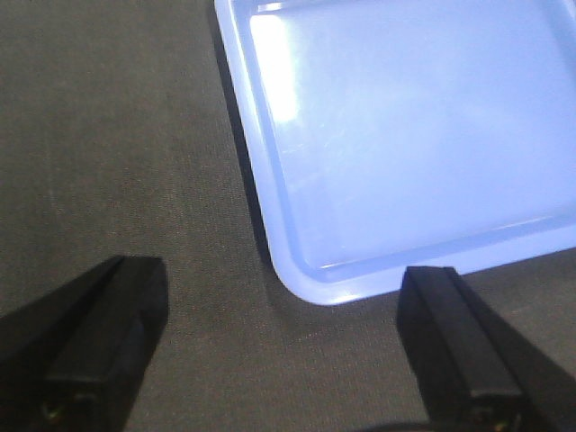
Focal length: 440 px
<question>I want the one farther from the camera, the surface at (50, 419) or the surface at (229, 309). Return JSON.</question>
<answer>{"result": "surface at (229, 309)"}</answer>
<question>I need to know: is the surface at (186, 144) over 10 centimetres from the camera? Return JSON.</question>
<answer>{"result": true}</answer>
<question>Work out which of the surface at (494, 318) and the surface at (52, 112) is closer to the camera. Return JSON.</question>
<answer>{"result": "surface at (494, 318)"}</answer>
